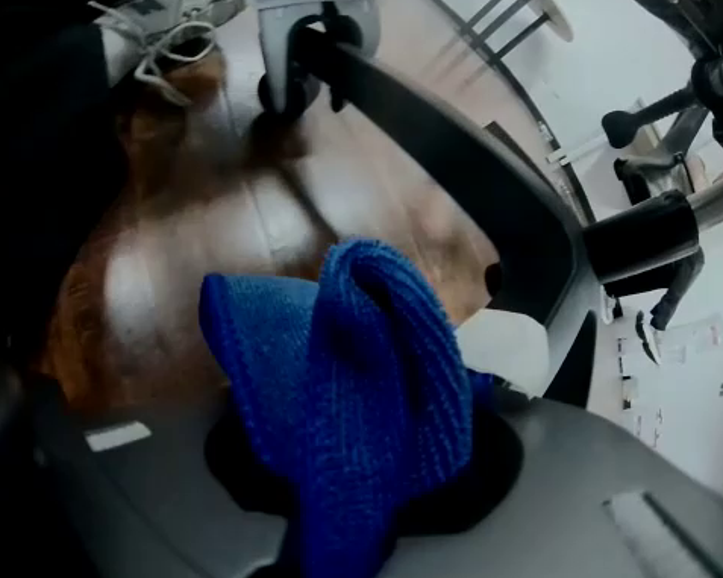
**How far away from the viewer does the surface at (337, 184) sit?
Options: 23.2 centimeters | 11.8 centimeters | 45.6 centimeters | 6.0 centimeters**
23.2 centimeters

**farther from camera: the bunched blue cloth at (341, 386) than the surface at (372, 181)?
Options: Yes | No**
No

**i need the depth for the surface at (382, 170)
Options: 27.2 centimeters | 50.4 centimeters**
27.2 centimeters

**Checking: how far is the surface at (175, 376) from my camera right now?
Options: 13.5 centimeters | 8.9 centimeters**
13.5 centimeters

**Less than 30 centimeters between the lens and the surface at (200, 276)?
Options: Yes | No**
Yes

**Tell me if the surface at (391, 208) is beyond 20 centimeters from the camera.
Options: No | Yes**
Yes

